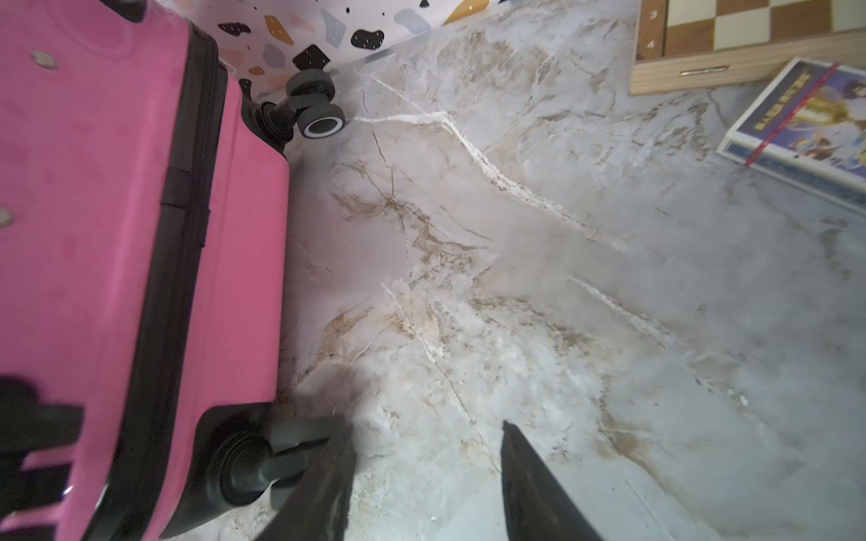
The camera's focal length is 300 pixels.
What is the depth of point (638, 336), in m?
0.191
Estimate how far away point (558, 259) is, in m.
0.224
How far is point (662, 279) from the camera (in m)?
0.195
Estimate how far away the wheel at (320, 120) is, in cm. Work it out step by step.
Physical size ~ 5.1 cm
Edge pixels: (298, 126), (344, 115)
Size in pixels = sqrt((344 - 298)**2 + (126 - 115)**2) = 47 px
Distance from the camera = focal length * physical size / size in pixels = 300 * 5.1 / 47 = 32.6 cm
